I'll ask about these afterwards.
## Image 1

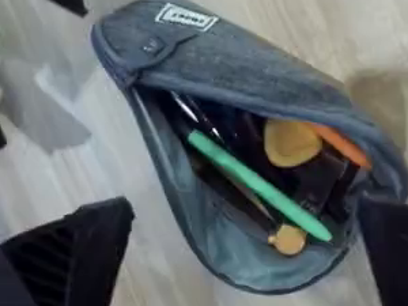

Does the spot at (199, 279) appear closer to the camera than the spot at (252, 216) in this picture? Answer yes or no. No.
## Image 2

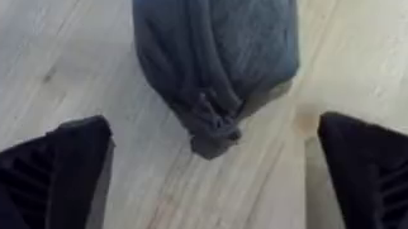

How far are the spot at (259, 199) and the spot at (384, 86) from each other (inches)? Roughly 3.5 inches.
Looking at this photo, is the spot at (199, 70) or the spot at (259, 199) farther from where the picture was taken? The spot at (259, 199).
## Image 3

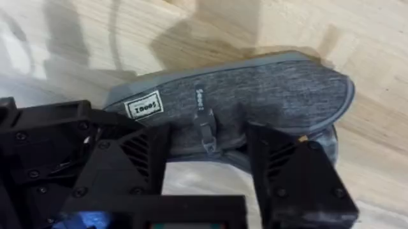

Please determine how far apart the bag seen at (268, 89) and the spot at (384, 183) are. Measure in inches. Roughly 10.1 inches.
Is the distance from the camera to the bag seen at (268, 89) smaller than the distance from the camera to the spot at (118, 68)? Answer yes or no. Yes.
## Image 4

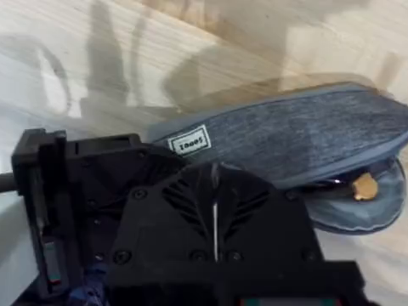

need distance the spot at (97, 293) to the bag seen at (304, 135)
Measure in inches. Roughly 12.8 inches.
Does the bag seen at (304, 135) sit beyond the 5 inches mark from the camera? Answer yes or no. Yes.
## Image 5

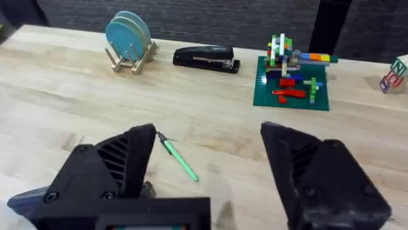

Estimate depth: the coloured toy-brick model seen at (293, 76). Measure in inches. Roughly 20.9 inches.
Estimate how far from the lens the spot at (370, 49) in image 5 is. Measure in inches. Roughly 72.8 inches.
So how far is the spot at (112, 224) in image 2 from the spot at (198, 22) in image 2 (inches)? Roughly 4.0 inches.
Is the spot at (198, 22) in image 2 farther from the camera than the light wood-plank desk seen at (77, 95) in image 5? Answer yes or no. No.
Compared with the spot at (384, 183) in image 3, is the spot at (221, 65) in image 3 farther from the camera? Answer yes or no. No.
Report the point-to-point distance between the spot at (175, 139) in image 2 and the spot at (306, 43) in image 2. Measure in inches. Roughly 3.4 inches.
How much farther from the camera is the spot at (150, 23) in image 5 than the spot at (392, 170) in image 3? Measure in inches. 89.2 inches.
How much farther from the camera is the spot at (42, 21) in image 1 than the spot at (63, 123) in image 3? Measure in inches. 10.3 inches.
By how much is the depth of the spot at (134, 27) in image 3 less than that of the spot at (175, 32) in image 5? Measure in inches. 89.6 inches.
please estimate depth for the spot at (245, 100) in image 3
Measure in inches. Roughly 7.9 inches.
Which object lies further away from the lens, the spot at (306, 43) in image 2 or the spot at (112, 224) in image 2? The spot at (306, 43) in image 2.
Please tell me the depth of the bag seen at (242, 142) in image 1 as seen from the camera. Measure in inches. Roughly 13.3 inches.
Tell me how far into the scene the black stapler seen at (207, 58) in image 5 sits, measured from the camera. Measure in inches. Roughly 23.5 inches.
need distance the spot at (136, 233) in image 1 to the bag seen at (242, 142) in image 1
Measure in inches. Roughly 5.4 inches.
